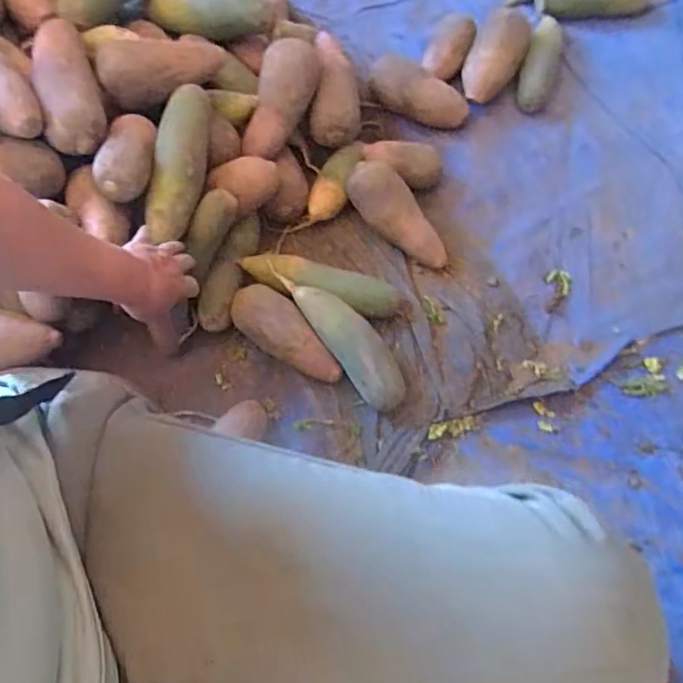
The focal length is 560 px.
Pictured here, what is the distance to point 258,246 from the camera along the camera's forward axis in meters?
0.780

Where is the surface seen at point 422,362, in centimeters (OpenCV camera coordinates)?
(10.4, 2.6, 71.8)

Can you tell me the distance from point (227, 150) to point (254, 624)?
0.617 metres

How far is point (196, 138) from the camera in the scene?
0.639 metres

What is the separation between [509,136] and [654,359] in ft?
1.232

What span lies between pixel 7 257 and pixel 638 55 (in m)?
0.919

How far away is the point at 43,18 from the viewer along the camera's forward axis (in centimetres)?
68.2

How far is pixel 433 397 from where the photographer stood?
2.302 ft

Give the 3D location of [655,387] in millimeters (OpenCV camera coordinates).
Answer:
(390, 57, 695)

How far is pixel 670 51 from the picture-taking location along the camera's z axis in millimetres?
853

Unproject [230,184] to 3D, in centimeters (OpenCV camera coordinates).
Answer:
(-13.9, -19.6, 69.8)

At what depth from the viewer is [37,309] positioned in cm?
65.5

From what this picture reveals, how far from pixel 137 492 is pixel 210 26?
670mm

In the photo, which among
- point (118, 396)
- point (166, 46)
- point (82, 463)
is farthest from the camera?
point (166, 46)

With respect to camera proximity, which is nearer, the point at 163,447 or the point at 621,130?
the point at 163,447

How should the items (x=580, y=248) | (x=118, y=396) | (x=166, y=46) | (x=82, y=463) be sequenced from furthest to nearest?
(x=580, y=248) → (x=166, y=46) → (x=118, y=396) → (x=82, y=463)

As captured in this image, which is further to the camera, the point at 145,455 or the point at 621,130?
the point at 621,130

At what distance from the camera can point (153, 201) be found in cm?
63.4

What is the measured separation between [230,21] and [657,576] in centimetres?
85.0

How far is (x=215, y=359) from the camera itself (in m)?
0.753

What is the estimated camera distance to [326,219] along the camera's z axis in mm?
791

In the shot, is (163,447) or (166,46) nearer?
(163,447)

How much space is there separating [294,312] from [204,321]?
118 millimetres
